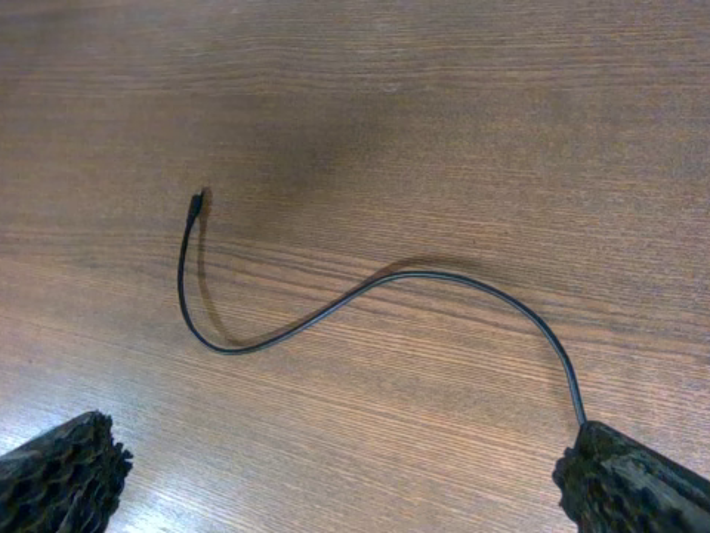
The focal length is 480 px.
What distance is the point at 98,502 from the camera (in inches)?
3.52

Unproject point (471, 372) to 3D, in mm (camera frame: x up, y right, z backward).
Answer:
(-69, 76, -317)

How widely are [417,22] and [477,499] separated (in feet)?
1.16

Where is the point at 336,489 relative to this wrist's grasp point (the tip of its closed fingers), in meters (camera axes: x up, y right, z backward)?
(-0.118, -0.011, -0.234)

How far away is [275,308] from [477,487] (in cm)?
18.7

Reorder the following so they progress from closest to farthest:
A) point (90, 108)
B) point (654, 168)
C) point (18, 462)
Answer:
1. point (18, 462)
2. point (654, 168)
3. point (90, 108)

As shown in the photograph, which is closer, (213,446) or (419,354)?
(419,354)

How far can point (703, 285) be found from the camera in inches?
11.28

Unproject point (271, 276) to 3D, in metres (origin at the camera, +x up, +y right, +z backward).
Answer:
(-0.008, -0.066, -0.377)

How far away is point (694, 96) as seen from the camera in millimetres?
309

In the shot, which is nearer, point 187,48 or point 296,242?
point 296,242

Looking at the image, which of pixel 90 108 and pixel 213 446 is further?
pixel 90 108

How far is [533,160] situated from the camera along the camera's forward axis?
33.3 centimetres

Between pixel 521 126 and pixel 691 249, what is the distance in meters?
0.13

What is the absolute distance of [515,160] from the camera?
33.7 centimetres

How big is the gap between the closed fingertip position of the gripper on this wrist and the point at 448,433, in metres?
0.24

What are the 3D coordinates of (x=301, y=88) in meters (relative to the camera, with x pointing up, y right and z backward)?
(0.152, -0.046, -0.407)

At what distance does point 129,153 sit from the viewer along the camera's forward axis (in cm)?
45.3

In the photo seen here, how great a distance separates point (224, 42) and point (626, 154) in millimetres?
354

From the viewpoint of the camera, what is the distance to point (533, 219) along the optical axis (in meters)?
0.33

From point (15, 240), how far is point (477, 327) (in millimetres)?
459

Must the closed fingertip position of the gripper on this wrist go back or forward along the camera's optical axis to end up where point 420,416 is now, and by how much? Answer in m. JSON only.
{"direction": "forward", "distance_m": 0.226}

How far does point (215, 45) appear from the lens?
0.45m

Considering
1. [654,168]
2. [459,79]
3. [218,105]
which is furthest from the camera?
[218,105]

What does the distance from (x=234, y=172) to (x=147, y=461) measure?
246 mm

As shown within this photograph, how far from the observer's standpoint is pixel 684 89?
31.2cm

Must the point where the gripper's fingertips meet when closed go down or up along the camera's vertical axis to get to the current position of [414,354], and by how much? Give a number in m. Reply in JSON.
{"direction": "down", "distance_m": 0.026}
